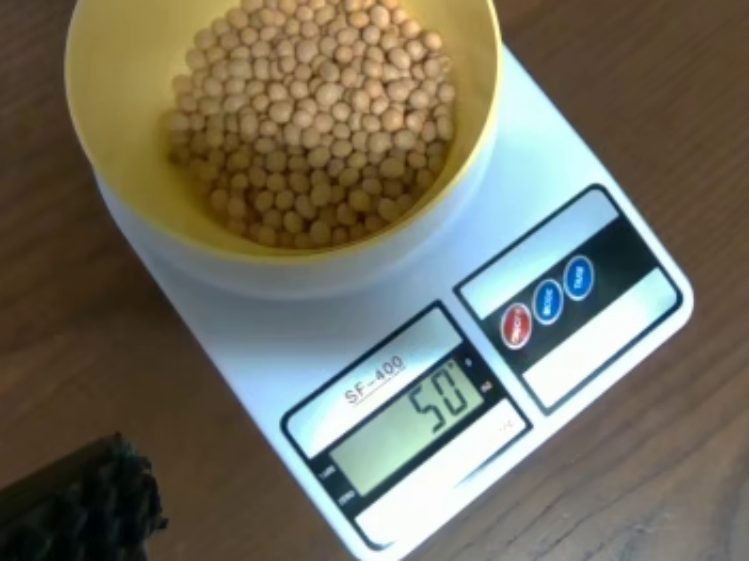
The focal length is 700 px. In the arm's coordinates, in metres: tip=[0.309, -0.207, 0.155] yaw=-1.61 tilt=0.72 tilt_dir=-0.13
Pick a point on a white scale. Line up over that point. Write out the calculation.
White scale: at (408, 380)
Where the gripper would land: (430, 451)
Offset right in the picture ≈ -0.009 m
Offset up in the picture ≈ 0.024 m
Picture right, in the arm's axes = (cos(yaw), sin(yaw)) = (cos(-1.61), sin(-1.61)) = (-0.039, -0.999)
Picture up, in the arm's axes = (-sin(yaw), cos(yaw)) = (0.999, -0.039)
Move = offset right · picture right + offset up · picture up = -0.009 · (-0.039, -0.999) + 0.024 · (0.999, -0.039) = (0.024, 0.008) m
New position = tip + move = (0.309, -0.207) + (0.024, 0.008) = (0.333, -0.199) m
Distance to move = √(0.024² + 0.008²) = 0.025 m
Lined up already (within 0.02 m)? 0.025 ≥ 0.02, so no
